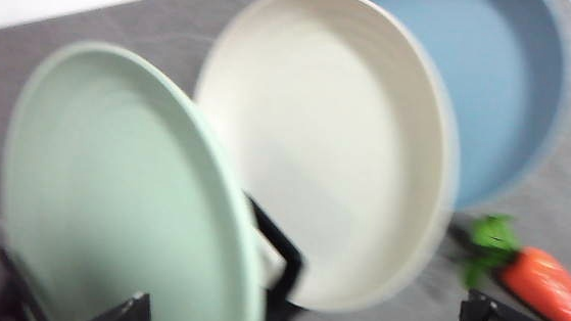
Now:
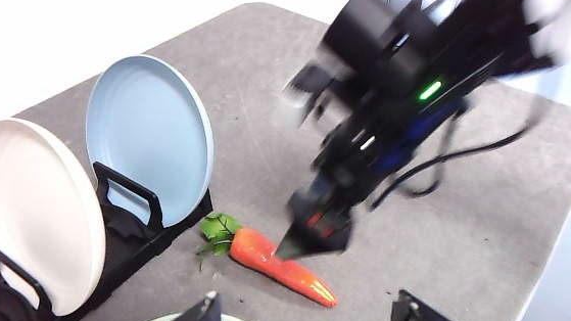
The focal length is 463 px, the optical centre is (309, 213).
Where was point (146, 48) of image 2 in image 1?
out of view
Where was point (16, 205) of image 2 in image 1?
[266, 130]
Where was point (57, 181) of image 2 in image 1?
[358, 117]
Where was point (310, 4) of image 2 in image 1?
out of view
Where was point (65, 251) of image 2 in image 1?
[323, 217]
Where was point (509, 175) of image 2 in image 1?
out of view
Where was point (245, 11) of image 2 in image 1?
out of view
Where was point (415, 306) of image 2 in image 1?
on the gripper
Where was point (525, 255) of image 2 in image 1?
out of view
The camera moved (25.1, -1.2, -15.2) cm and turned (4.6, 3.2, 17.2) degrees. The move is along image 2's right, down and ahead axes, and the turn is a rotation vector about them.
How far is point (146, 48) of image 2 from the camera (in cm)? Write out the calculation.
In image 1: out of view, so can't triangulate
Depth by eye ≈ 91.4 cm
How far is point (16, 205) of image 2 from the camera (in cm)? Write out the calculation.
In image 1: (266, 130)
Lens distortion: small
With the camera's turn undone = (266, 130) rotated by (-4.6, -3.2, -17.2) degrees = (224, 187)
Shift in x = 224 - 16 = 208 px
Pixels from centre = 224 - 309 = -85 px
Depth = (focal length · move right - pixels from centre · move ahead) / shift = (463 · 25.1 - (-85) · (-15.2)) / 208 = (11621.3 - 1292) / 208 = 10329.3 / 208 = 49.7 cm
